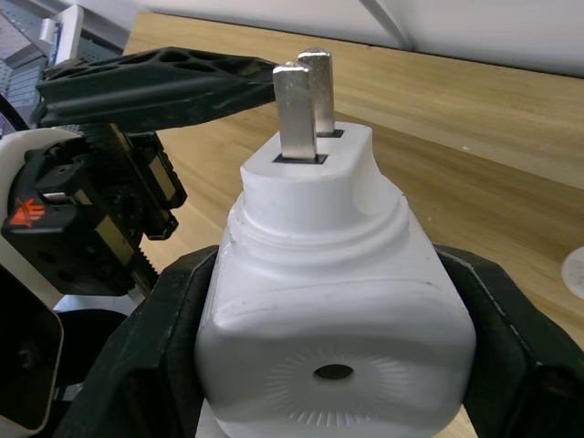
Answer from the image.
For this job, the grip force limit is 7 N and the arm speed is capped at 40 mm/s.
**Question:** Compute the norm of the vector from the mosquito repellent heater near (328,302) to the point at (431,63). Tell me briefly.
**Answer:** 23.4 cm

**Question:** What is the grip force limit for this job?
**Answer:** The grip force limit is 7 N.

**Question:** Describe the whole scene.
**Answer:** A white plug-in device with two metal prongs is held between black gripper jaws in front of the camera. Another robot arm on the left has a black finger reaching over to the prongs. Below them is a light brown wooden surface.

**Question:** Which object has the greater depth, the point at (374,277) or the point at (431,63)? Tell me briefly.
**Answer:** That's the point at (431,63).

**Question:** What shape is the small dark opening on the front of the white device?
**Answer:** The opening is oval.

**Question:** Could you estimate how far the point at (475,319) is from the camera? Tell me briefly.
**Answer:** Roughly 7.0 cm.

**Question:** Is the mosquito repellent heater near (328,302) farther from the camera than the point at (83,25)?
**Answer:** No.

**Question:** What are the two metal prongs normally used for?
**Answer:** They are normally pushed into a wall socket to draw electrical power.

